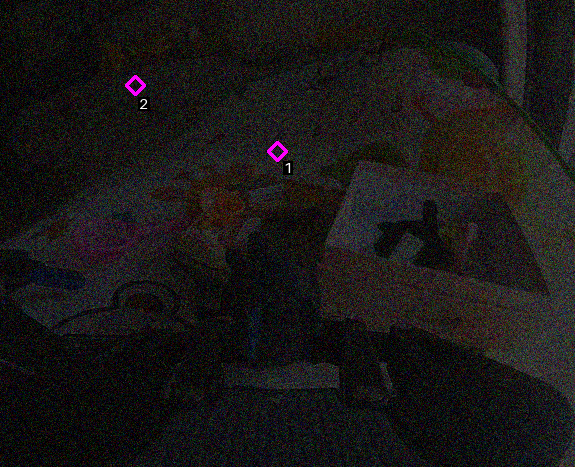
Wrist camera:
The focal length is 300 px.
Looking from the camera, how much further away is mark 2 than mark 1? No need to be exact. 90 cm
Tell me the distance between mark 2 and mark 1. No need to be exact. 148 cm
